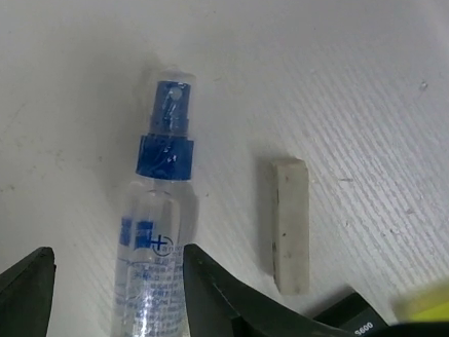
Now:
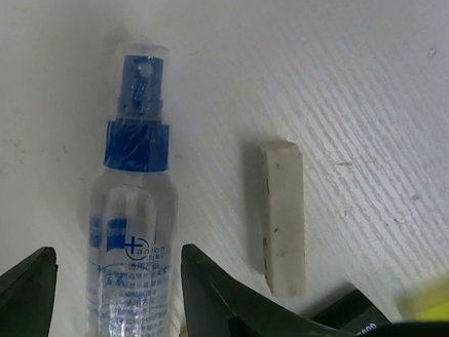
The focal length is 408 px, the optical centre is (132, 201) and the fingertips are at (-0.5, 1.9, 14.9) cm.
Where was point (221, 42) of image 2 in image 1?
[240, 71]
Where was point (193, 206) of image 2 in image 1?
[211, 211]
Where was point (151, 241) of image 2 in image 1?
[175, 240]
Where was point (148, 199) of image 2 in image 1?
[173, 204]
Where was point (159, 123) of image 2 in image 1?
[185, 139]
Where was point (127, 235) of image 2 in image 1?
[153, 235]
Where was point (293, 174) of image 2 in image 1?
[300, 186]
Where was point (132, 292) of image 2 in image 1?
[156, 284]
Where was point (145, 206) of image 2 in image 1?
[170, 210]
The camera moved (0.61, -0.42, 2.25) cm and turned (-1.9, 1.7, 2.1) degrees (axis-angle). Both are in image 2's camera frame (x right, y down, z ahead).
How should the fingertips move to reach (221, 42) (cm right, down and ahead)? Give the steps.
In image 1: (240, 71)
Lens distortion: small
Without the rotation = (240, 71) rotated by (1.9, -1.7, -2.1) degrees = (223, 53)
Disparity in y = 53 - 42 = 11 px
Pixels from centre = 53 - 201 = -148 px
Depth = (focal length * move down - pixels from centre * move ahead) / disparity = (408 * (-0.42) - (-148) * 2.25) / 11 = (-171.36 - (-333)) / 11 = 161.64 / 11 = 14.7 cm
Right of the camera = (x - centre x) * depth / focal length = (221 - 132) * 14.7 / 408 = 3.2 cm
Down from the camera = (y - centre y) * depth / focal length = (42 - 201) * 14.7 / 408 = -5.7 cm
Offset = (right, down, depth) - fingertips = (3.2, -5.7, 14.7) - (-0.5, 1.9, 14.9) = (3.7, -7.6, -0.2) cm
Would closing now pinch that exact spot? no
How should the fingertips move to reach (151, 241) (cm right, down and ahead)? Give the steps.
In image 1: (175, 240)
Lens distortion: small
Without the rotation = (175, 240) rotated by (1.9, -1.7, -2.1) degrees = (164, 225)
Disparity in y = 225 - 241 = -16 px
Pixels from centre = 225 - 201 = 24 px
Depth = (focal length * move down - pixels from centre * move ahead) / disparity = (408 * (-0.42) - 24 * 2.25) / (-16) = (-171.36 - 54) / (-16) = -225.36 / (-16) = 14.1 cm
Right of the camera = (x - centre x) * depth / focal length = (151 - 132) * 14.1 / 408 = 0.7 cm
Down from the camera = (y - centre y) * depth / focal length = (241 - 201) * 14.1 / 408 = 1.4 cm
Offset = (right, down, depth) - fingertips = (0.7, 1.4, 14.1) - (-0.5, 1.9, 14.9) = (1.2, -0.5, -0.8) cm
Would closing now pinch that exact spot? yes
